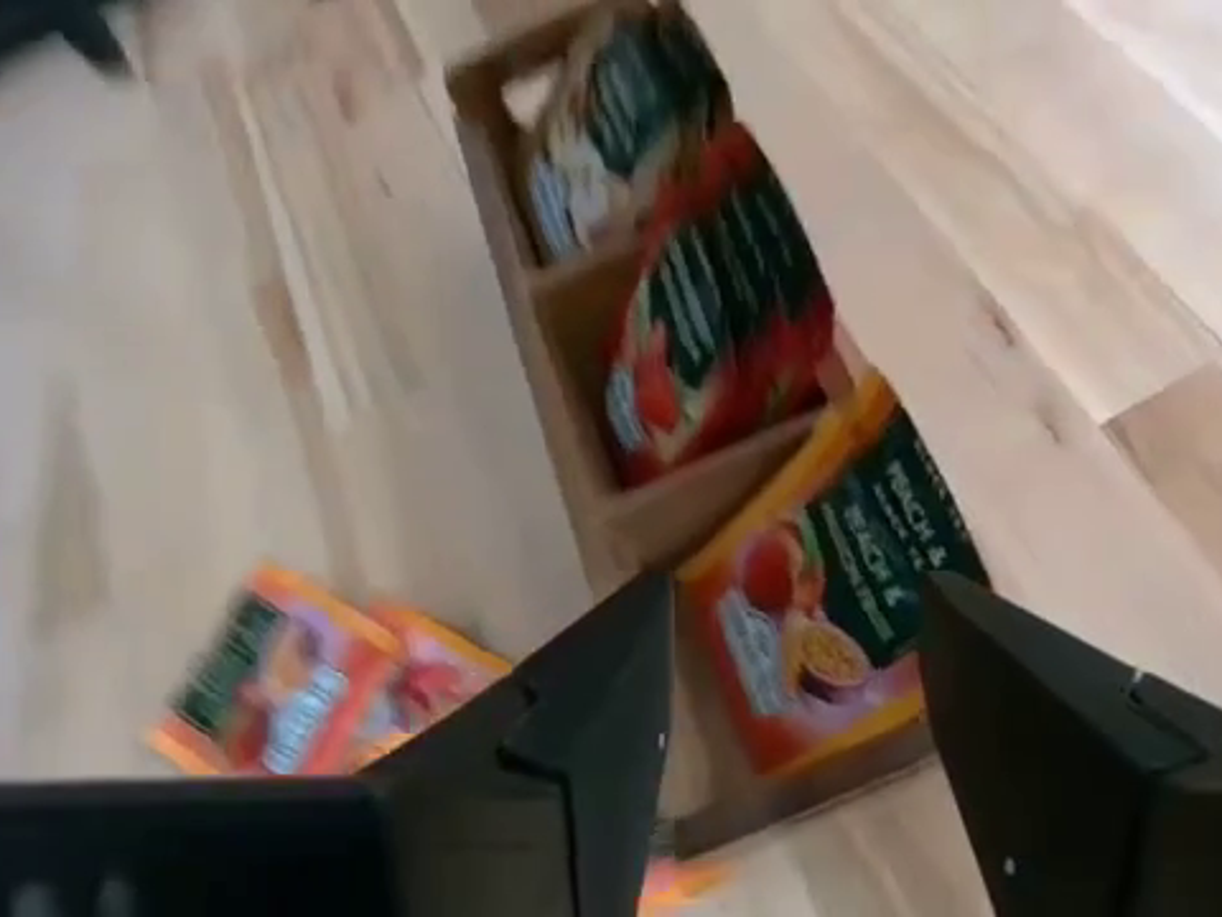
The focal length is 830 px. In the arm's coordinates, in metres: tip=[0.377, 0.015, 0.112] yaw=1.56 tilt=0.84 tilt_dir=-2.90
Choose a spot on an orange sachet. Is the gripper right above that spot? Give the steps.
Orange sachet: pixel (823, 607)
Spot straight below the gripper: (879, 697)
Gap right in the image ≈ -0.011 m
Gap up in the image ≈ 0.020 m
Image right, in the arm's axes = (cos(yaw), sin(yaw)) = (cos(1.56), sin(1.56)) = (0.011, 1.000)
Image up, in the arm's axes = (-sin(yaw), cos(yaw)) = (-1.000, 0.011)
Move = gap right × image right + gap up × image up = -0.011 × (0.011, 1.000) + 0.020 × (-1.000, 0.011) = (-0.020, -0.011) m
New position = tip + move = (0.377, 0.015) + (-0.020, -0.011) = (0.357, 0.004) m
Length of the move = √((-0.020)² + (-0.011)²) = 0.023 m
Lined up (within 0.02 m)? 0.023 ≥ 0.02, so no
